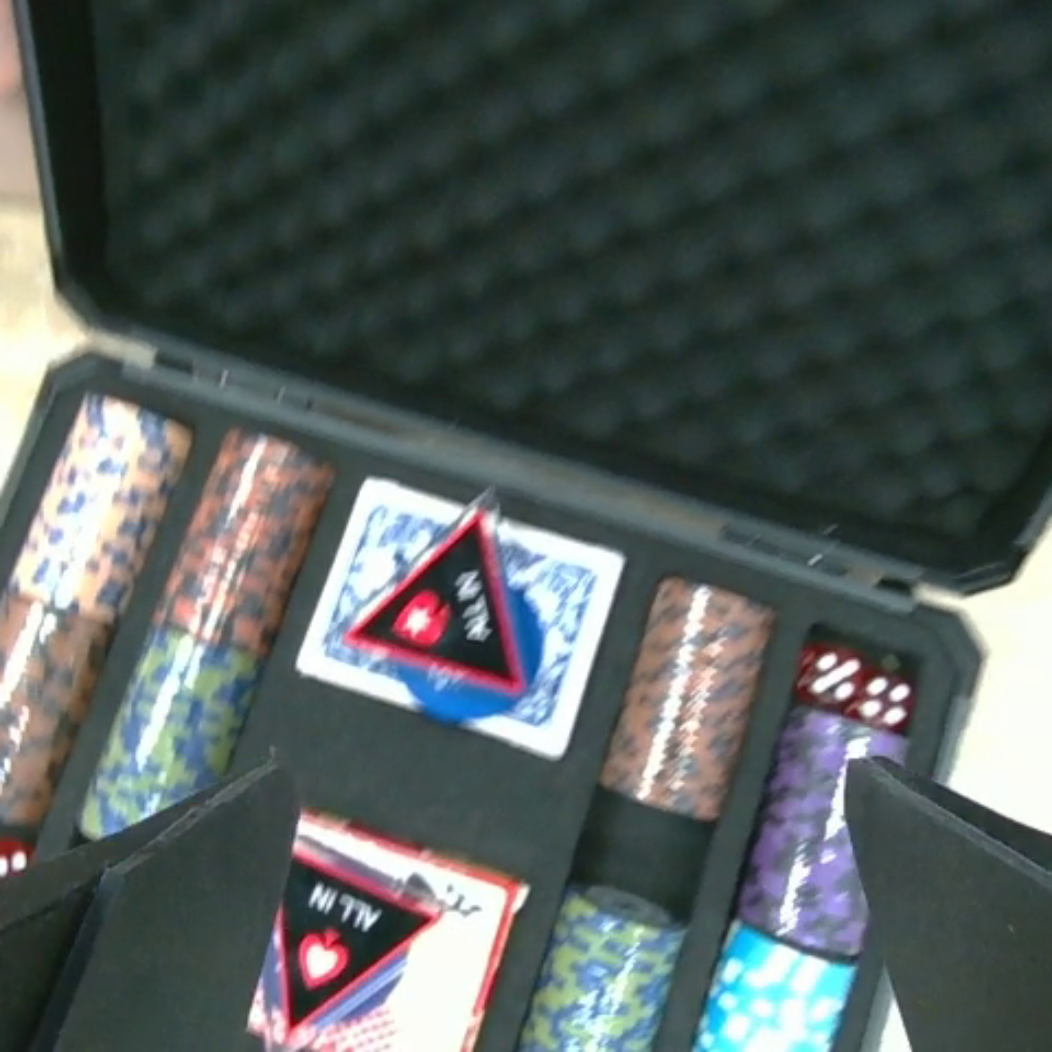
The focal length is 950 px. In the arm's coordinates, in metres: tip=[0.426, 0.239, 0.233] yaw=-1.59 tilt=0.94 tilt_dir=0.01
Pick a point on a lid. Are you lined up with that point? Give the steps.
Lid: pixel (765, 250)
Where the gripper would land if lowered straight down: (592, 753)
Gap right in the picture ≈ 0.053 m
Gap up in the picture ≈ 0.145 m
Picture right, in the arm's axes = (cos(yaw), sin(yaw)) = (cos(-1.59), sin(-1.59)) = (-0.019, -1.000)
Picture up, in the arm's axes = (-sin(yaw), cos(yaw)) = (1.000, -0.019)
Move = gap right × picture right + gap up × picture up = 0.053 × (-0.019, -1.000) + 0.145 × (1.000, -0.019) = (0.144, -0.056) m
Target = tip + move = (0.426, 0.239) + (0.144, -0.056) = (0.570, 0.183) m
Distance to move = √(0.144² + (-0.056)²) = 0.155 m
Lined up (within 0.02 m)? 0.155 ≥ 0.02, so no
